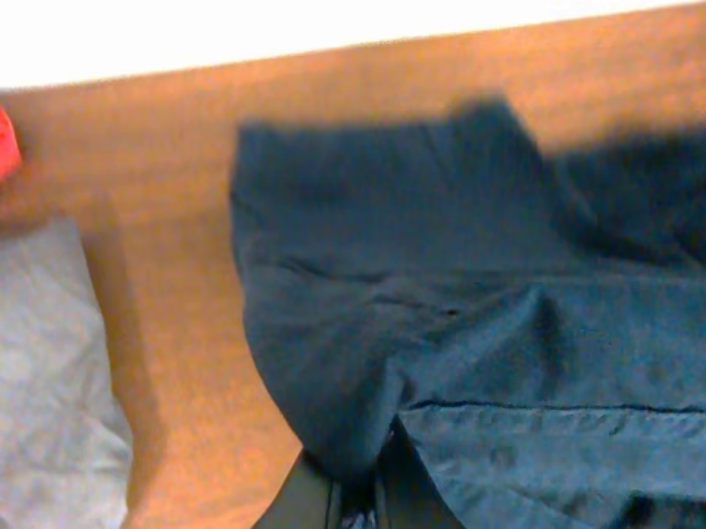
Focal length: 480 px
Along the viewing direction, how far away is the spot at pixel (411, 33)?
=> 481 millimeters
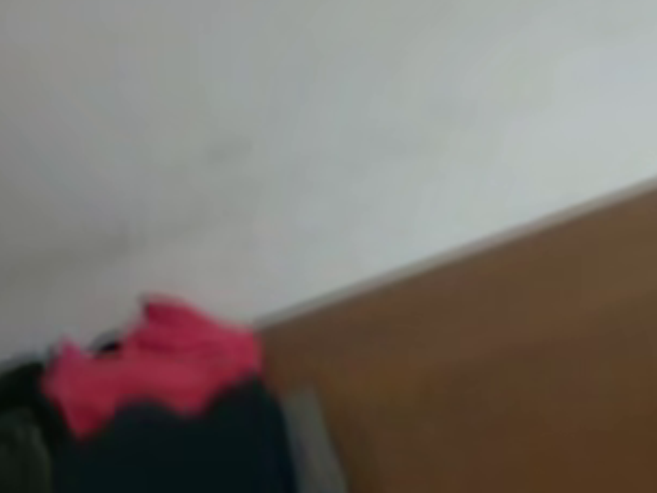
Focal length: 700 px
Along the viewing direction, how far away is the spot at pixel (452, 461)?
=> 469 millimeters
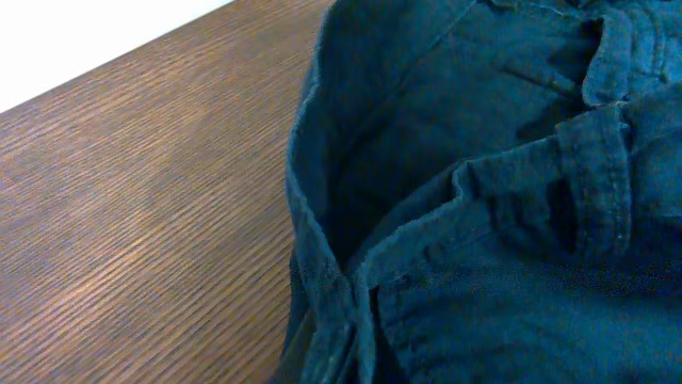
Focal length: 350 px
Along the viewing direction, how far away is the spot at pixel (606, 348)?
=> 115 millimeters
